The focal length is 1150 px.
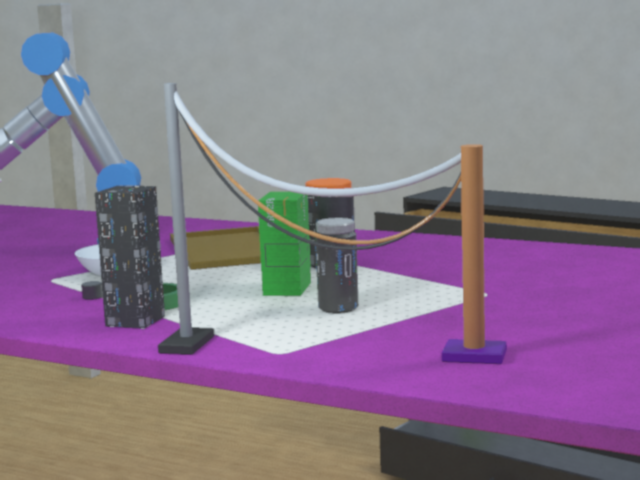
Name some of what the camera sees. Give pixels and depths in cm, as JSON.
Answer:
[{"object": "tray", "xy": [222, 247], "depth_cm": 225.3}, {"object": "cylinder", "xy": [91, 290], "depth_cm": 188.6}]

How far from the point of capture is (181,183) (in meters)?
1.562

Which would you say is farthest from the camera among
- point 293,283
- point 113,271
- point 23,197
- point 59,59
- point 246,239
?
point 23,197

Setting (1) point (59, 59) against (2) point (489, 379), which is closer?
(2) point (489, 379)

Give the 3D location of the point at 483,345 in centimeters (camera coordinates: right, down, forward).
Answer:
(21.4, 13.8, 149.7)

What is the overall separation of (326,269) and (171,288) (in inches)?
11.51

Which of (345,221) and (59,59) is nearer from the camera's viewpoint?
(345,221)

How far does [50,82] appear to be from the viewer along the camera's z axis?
216.1cm

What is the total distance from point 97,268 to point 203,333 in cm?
47.3

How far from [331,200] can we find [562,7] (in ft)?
9.898

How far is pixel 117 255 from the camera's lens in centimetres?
169.2

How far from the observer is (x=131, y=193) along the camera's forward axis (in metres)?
1.663

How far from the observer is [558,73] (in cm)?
477.3

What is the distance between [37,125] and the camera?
7.172 feet

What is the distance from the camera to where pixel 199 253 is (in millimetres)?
2206

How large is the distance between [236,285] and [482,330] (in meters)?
0.580

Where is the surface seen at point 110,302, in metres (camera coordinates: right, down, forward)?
(-0.313, 0.093, 1.712)

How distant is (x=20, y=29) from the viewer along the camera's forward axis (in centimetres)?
451.3
